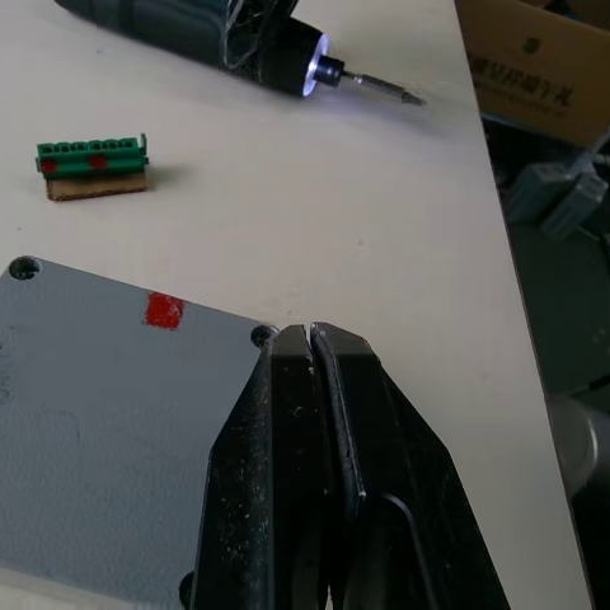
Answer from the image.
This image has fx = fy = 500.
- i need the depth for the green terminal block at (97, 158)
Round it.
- Close to 22 centimeters.
